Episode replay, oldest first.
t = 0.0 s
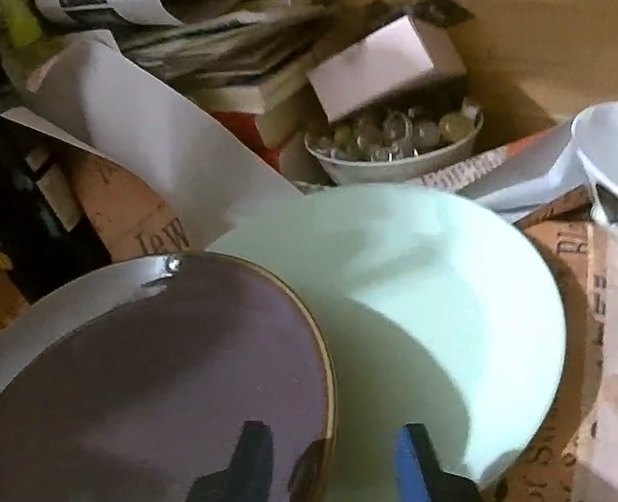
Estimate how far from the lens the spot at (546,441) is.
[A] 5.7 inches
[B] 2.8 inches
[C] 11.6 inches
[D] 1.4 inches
[A]
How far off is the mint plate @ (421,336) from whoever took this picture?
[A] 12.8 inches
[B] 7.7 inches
[B]
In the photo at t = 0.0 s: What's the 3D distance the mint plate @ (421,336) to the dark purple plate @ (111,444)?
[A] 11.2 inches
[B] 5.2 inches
[B]
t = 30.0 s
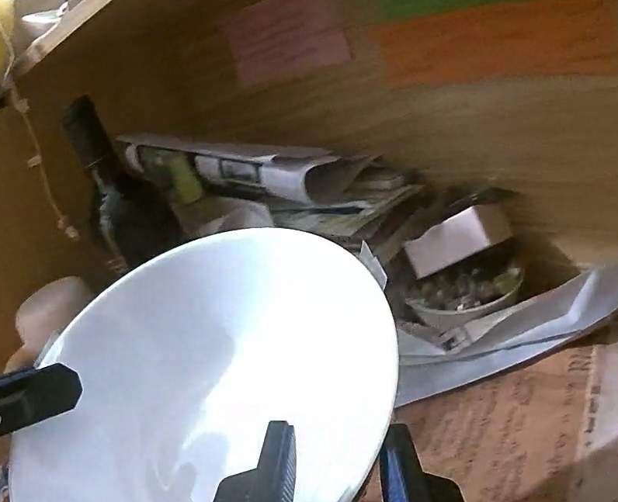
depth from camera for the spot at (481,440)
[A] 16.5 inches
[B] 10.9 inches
[B]
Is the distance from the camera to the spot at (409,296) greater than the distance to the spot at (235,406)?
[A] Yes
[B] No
[A]
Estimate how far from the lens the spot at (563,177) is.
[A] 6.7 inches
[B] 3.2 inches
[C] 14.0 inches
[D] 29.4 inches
[C]
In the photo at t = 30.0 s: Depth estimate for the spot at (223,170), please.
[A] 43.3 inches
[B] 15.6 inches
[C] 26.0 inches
[B]
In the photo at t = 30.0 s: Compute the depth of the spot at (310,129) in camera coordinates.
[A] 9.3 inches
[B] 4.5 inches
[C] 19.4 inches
[C]
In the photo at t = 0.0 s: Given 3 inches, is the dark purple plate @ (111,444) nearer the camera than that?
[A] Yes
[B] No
[B]
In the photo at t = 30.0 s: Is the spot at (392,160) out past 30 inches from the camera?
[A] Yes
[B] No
[B]
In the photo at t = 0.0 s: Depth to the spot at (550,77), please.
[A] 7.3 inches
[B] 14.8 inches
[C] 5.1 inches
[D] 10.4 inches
[D]
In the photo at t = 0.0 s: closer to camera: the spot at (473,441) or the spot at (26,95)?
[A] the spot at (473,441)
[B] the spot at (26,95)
[A]
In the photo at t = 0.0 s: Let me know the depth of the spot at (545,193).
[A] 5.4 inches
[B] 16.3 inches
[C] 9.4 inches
[C]
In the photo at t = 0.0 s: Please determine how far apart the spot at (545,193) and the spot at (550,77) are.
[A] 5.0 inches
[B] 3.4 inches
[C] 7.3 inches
[B]
